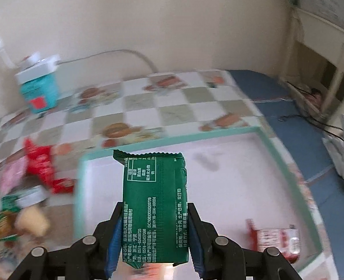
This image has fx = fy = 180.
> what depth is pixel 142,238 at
3.6 in, roughly.
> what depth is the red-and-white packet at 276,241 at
6.2 in, roughly.
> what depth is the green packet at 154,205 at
4.0 in, roughly.
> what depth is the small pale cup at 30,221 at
6.1 in, roughly.
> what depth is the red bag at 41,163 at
8.1 in, roughly.
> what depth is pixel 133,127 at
12.5 in, roughly.
